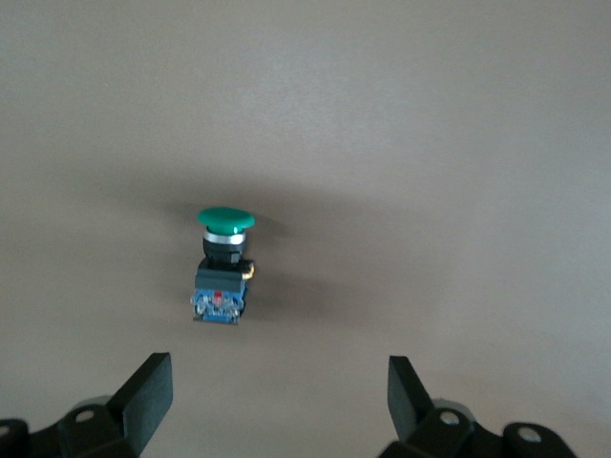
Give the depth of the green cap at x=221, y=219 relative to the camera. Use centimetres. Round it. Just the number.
25
